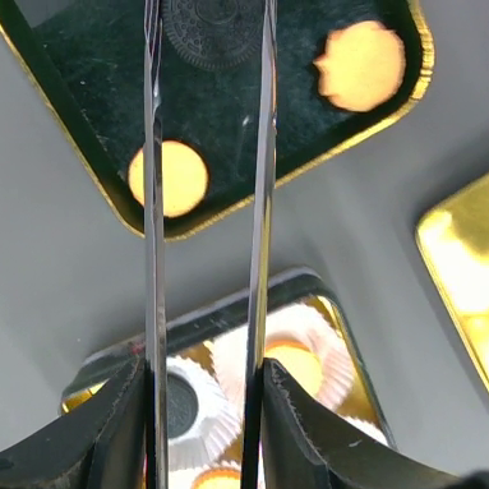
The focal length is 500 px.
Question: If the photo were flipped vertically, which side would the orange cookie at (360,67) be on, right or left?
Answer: right

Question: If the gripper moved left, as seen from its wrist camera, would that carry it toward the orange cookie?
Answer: no

